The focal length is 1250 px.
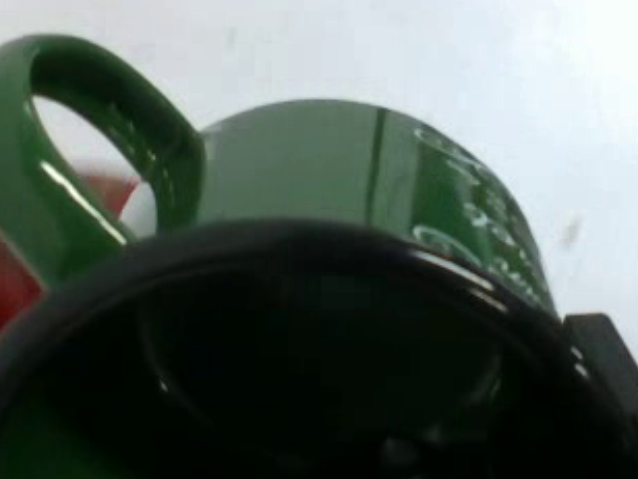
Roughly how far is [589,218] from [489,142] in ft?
0.20

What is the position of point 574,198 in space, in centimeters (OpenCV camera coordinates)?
(12.1, -2.0, 58.8)

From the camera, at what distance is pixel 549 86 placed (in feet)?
2.06

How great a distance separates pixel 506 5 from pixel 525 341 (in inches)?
21.21

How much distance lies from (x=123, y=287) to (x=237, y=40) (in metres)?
0.49

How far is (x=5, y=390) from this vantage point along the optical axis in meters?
0.14

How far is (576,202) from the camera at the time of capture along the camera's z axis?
58.6cm

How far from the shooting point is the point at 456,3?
2.144ft

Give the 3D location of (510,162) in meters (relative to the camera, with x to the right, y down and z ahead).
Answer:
(0.092, -0.037, 0.596)

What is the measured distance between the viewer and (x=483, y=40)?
640 millimetres

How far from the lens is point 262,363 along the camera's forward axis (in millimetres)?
200

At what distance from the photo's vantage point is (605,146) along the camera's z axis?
608 millimetres

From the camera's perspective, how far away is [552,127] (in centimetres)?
61.1

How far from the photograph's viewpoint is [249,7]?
0.63m

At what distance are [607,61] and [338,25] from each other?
0.459ft

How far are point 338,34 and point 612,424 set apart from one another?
0.50m

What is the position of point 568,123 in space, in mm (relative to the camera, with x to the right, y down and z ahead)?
(123, -57, 614)
